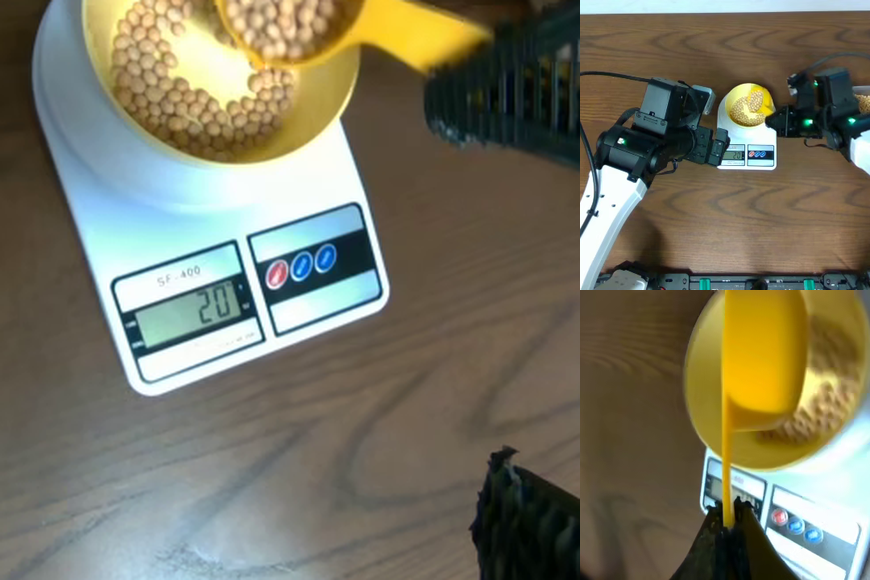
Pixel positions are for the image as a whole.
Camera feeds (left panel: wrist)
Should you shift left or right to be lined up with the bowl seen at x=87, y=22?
left
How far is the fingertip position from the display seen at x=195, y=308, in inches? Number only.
7.8
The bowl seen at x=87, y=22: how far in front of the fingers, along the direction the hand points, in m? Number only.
0.183
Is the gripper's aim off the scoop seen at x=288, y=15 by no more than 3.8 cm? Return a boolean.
false
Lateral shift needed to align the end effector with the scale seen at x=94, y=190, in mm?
57 to the left
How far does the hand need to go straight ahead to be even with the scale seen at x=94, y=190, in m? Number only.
0.200
